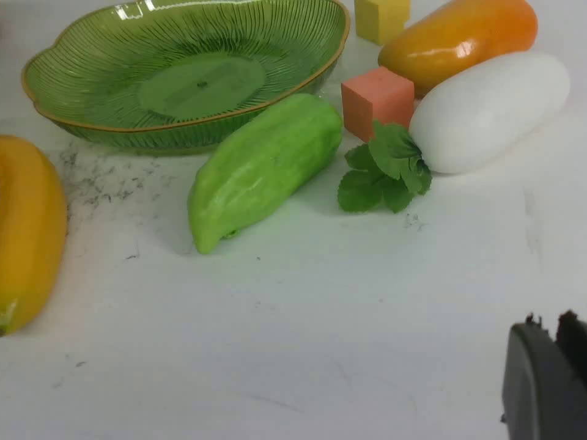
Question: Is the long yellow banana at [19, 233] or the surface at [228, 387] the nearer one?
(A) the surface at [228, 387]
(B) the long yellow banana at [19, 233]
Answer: (A) the surface at [228, 387]

